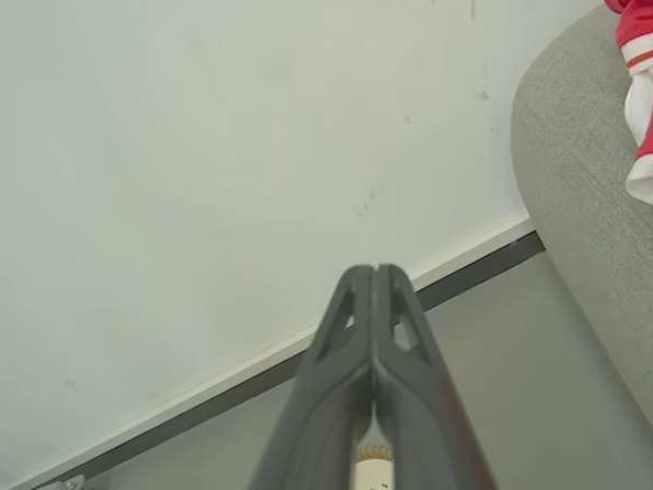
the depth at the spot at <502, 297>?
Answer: Its depth is about 28.0 in.
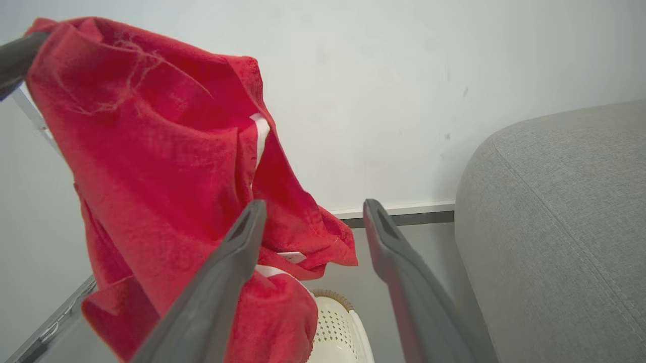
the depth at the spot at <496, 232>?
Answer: Its depth is about 12.4 in.
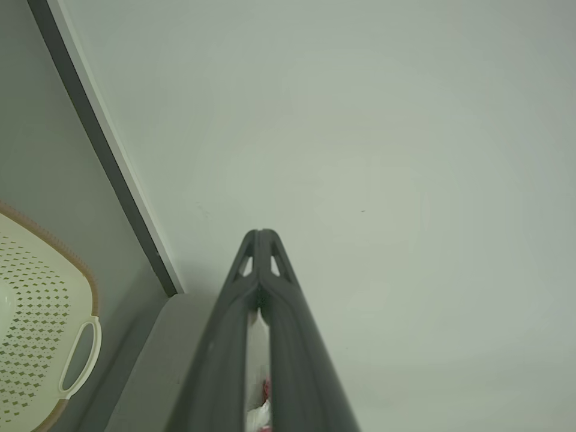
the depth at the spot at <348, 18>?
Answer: Its depth is about 20.1 in.
